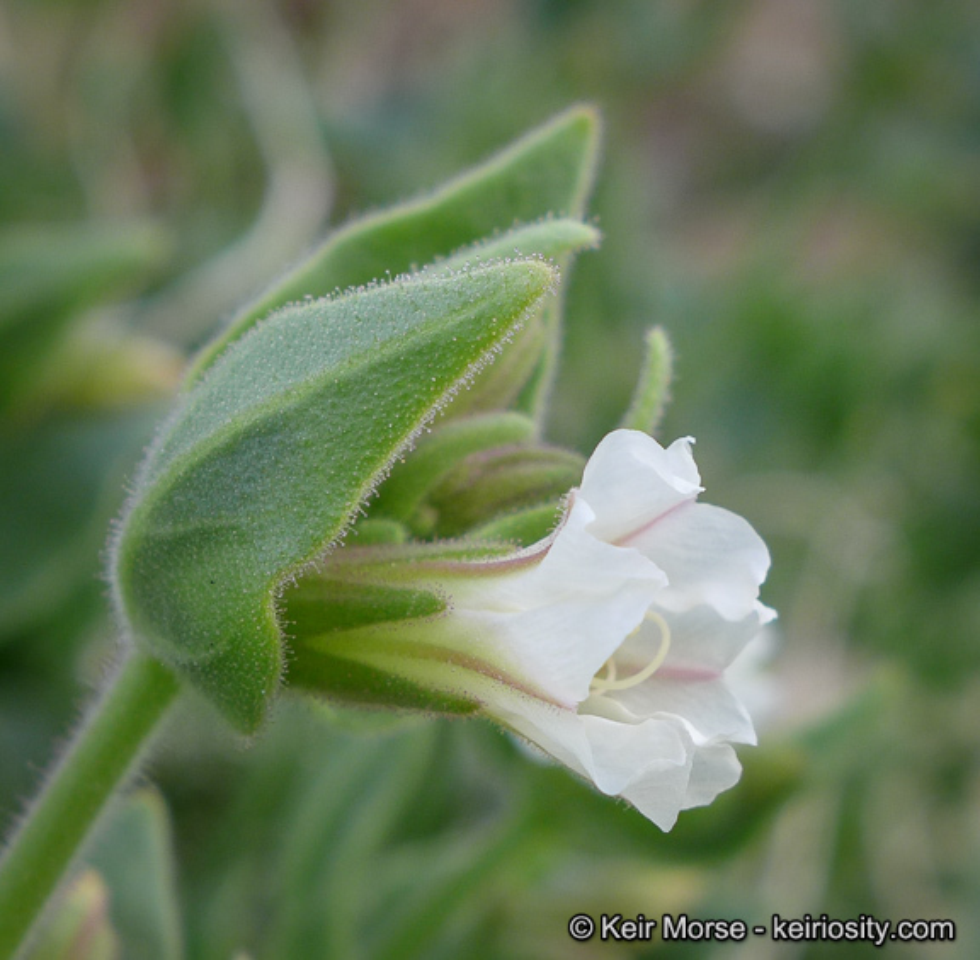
How much jaw opening does the flower tube at (584, 632) require? Use inches.
Answer:
0.4 in
Measure the flower tube at (584, 632) for me, longest side. Use inches.
Answer:
0.6 in
